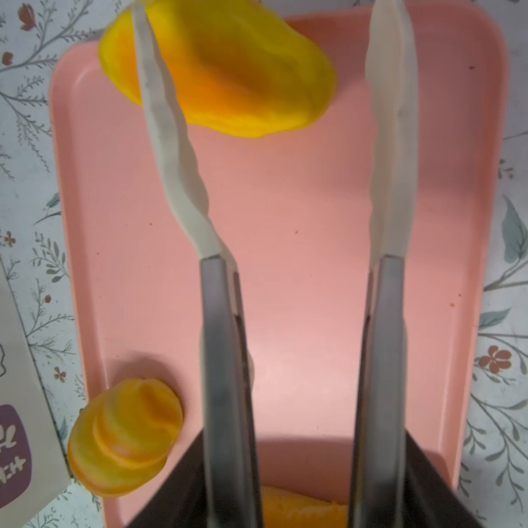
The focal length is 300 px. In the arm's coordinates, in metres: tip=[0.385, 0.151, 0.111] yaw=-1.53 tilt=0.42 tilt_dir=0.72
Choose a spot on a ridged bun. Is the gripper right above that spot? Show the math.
Ridged bun: at (127, 439)
Spot straight below the gripper: (341, 321)
Offset right in the picture ≈ -0.134 m
Offset up in the picture ≈ -0.075 m
Picture right, in the arm's axes = (cos(yaw), sin(yaw)) = (cos(-1.53), sin(-1.53)) = (0.041, -0.999)
Picture up, in the arm's axes = (-sin(yaw), cos(yaw)) = (0.999, 0.041)
Move = offset right × picture right + offset up × picture up = -0.134 × (0.041, -0.999) + (-0.075) × (0.999, 0.041) = (-0.080, 0.131) m
New position = tip + move = (0.385, 0.151) + (-0.080, 0.131) = (0.305, 0.282) m
Length of the move = √((-0.080)² + 0.131²) = 0.153 m
Lined up (within 0.02 m)? 0.153 ≥ 0.02, so no
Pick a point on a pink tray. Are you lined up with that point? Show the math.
Pink tray: at (297, 229)
Spot straight below the gripper: (341, 321)
Offset right in the picture ≈ -0.027 m
Offset up in the picture ≈ 0.052 m
Picture right, in the arm's axes = (cos(yaw), sin(yaw)) = (cos(-1.53), sin(-1.53)) = (0.041, -0.999)
Picture up, in the arm's axes = (-sin(yaw), cos(yaw)) = (0.999, 0.041)
Move = offset right × picture right + offset up × picture up = -0.027 × (0.041, -0.999) + 0.052 × (0.999, 0.041) = (0.051, 0.029) m
New position = tip + move = (0.385, 0.151) + (0.051, 0.029) = (0.436, 0.180) m
Length of the move = √(0.051² + 0.029²) = 0.059 m
Lined up (within 0.02 m)? 0.059 ≥ 0.02, so no
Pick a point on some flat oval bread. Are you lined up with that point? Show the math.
Flat oval bread: at (233, 68)
Spot straight below the gripper: (341, 321)
Offset right in the picture ≈ -0.042 m
Offset up in the picture ≈ 0.121 m
Picture right, in the arm's axes = (cos(yaw), sin(yaw)) = (cos(-1.53), sin(-1.53)) = (0.041, -0.999)
Picture up, in the arm's axes = (-sin(yaw), cos(yaw)) = (0.999, 0.041)
Move = offset right × picture right + offset up × picture up = -0.042 × (0.041, -0.999) + 0.121 × (0.999, 0.041) = (0.119, 0.047) m
New position = tip + move = (0.385, 0.151) + (0.119, 0.047) = (0.504, 0.198) m
Length of the move = √(0.119² + 0.047²) = 0.128 m
Lined up (within 0.02 m)? 0.128 ≥ 0.02, so no
